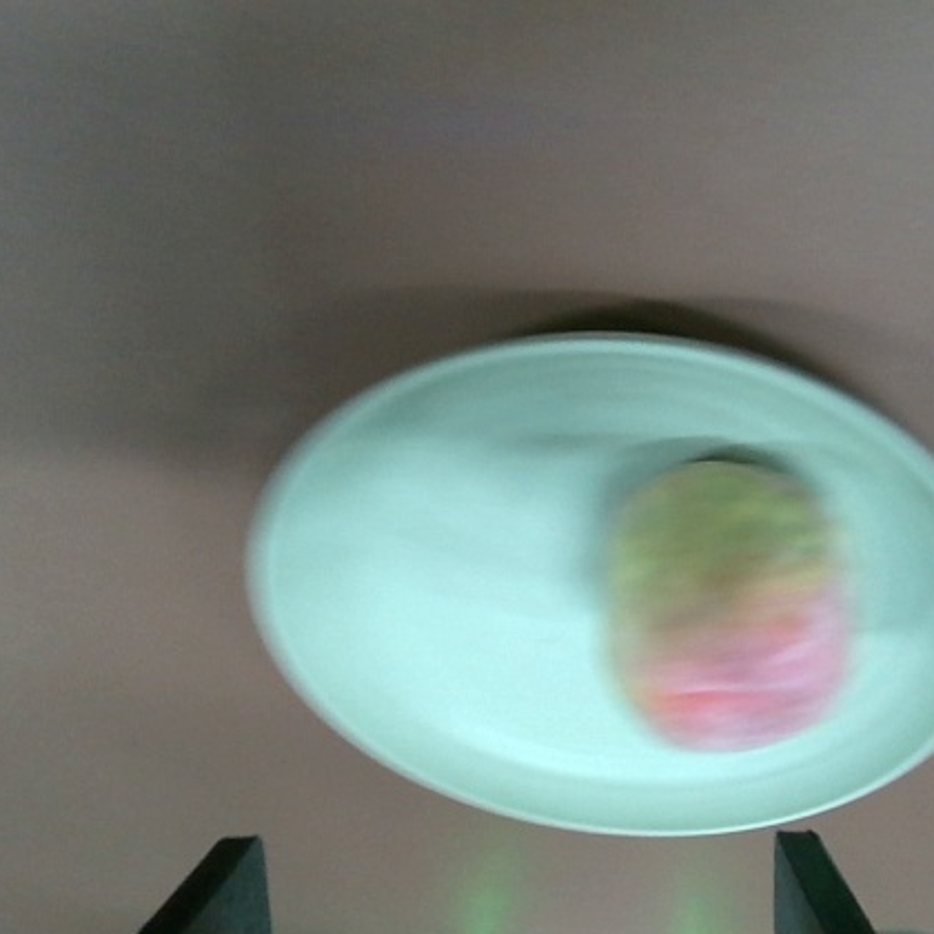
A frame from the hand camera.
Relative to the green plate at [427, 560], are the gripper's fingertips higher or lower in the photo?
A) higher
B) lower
B
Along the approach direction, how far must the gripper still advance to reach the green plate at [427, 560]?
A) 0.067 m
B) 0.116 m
B
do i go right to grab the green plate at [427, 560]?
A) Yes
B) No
B
